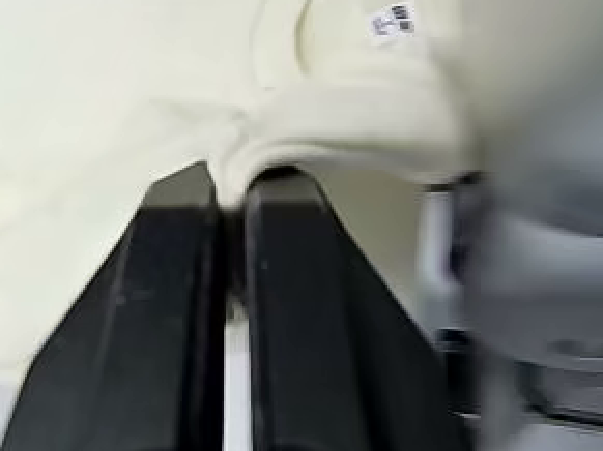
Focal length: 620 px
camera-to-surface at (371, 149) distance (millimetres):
92
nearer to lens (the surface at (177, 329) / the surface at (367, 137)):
surface at (177, 329)
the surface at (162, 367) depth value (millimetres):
61
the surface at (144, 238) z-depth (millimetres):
71
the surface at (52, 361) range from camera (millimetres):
62
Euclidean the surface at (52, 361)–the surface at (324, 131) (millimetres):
49
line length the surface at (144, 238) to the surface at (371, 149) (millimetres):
38
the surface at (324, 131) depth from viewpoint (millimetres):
91
